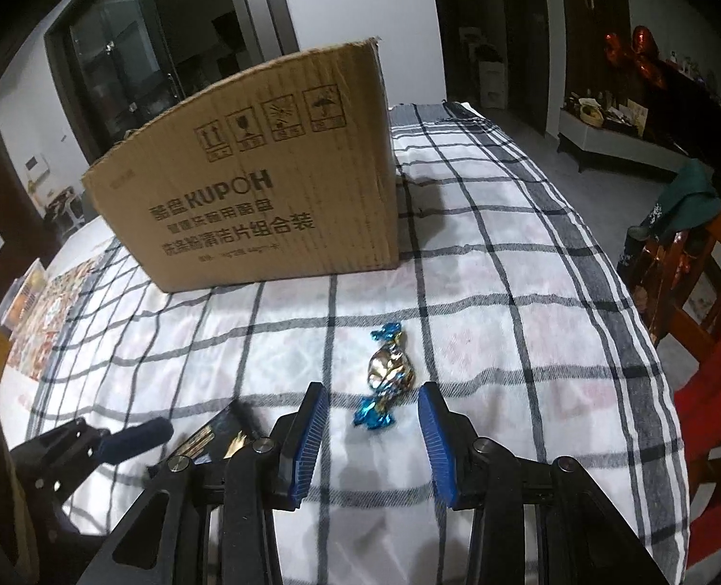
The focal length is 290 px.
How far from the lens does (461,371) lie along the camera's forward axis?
14.9 cm

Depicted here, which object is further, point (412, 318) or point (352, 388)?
point (412, 318)

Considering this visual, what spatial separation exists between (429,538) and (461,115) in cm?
55.8

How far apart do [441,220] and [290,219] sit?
12.7 centimetres

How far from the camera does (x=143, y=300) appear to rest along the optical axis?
0.848ft

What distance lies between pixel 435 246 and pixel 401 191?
9.0 cm

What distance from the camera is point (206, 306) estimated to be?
227 millimetres

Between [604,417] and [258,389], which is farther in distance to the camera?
[258,389]

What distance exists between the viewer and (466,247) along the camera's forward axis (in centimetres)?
20.9

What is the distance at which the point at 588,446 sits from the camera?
0.335ft

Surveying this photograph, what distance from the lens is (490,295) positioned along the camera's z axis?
177mm

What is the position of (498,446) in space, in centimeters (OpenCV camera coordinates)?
(4.2, 4.6, 7.3)

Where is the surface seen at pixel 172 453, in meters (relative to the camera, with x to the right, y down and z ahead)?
(-0.120, 0.098, 0.137)

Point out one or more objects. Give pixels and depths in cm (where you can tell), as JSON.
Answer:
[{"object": "tablecloth", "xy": [512, 316], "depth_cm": 16.4}, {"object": "colourful patterned mat", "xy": [39, 316]}]

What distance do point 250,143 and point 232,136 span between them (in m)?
0.01

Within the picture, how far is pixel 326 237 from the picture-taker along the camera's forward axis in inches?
7.32

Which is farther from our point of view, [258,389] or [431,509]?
[258,389]

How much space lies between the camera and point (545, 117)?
1.88m
